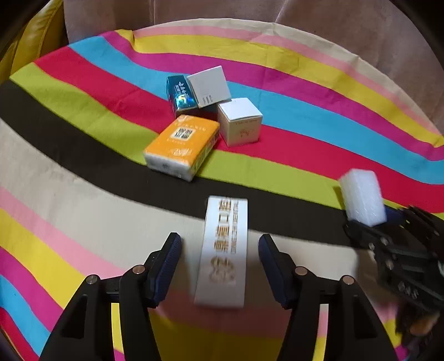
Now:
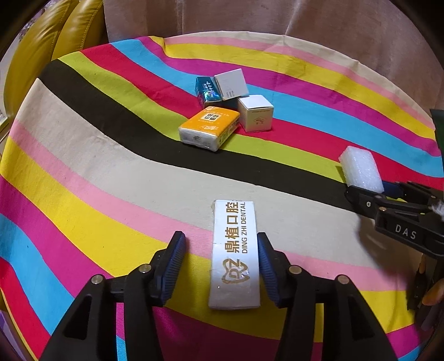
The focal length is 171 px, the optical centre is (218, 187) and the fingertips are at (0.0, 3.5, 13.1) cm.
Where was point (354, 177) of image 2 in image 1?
[357, 208]
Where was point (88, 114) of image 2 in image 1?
[42, 143]
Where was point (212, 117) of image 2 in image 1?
[185, 135]
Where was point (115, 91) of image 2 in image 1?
[69, 108]
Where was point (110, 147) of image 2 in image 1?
[69, 182]
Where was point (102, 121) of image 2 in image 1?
[57, 150]
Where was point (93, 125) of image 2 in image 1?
[48, 157]
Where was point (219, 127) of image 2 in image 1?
[192, 150]
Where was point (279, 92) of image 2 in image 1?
[268, 91]
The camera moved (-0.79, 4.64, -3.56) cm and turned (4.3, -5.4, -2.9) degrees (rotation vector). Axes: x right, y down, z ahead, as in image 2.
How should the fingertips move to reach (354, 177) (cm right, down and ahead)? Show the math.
Match in image 1: (357, 208)
Lens distortion: too large to triangulate
Estimated depth ≈ 13.8 cm
Right of the camera ≈ 14.4 cm
Down from the camera ≈ -1.1 cm
Offset = (right, down, depth) - fingertips = (14.4, -1.1, 13.8) - (0.0, 3.5, 13.1) = (14.4, -4.6, 0.7) cm
Between the fingers? no
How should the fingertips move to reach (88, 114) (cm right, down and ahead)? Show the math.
Match in image 1: (42, 143)
Lens distortion: too large to triangulate
Estimated depth ≈ 15.9 cm
Right of the camera ≈ -16.9 cm
Down from the camera ≈ -9.5 cm
Offset = (right, down, depth) - fingertips = (-16.9, -9.5, 15.9) - (0.0, 3.5, 13.1) = (-16.9, -13.0, 2.8) cm
Between the fingers? no
